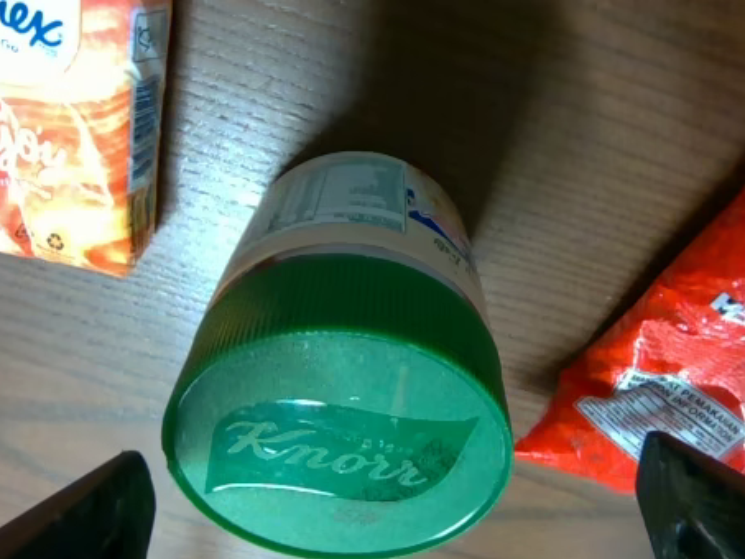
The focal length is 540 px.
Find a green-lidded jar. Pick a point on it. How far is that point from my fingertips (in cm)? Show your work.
Where the fingertips would meet: at (380, 489), depth: about 9.5 cm
Green-lidded jar: at (337, 426), depth: about 9.2 cm
Forward = object depth - fingertip depth = 9.2 - 9.5 = -0.3 cm
Right of the fingertips: about -0.7 cm
Down from the fingertips: about -1.2 cm
Distance = sqrt(forward^2 + right^2 + down^2) = sqrt((-0.3)^2 + (-0.7)^2 + (-1.2)^2) = 1.4 cm
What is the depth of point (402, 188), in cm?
13.0
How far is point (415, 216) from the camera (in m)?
0.119
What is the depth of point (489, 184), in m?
0.158
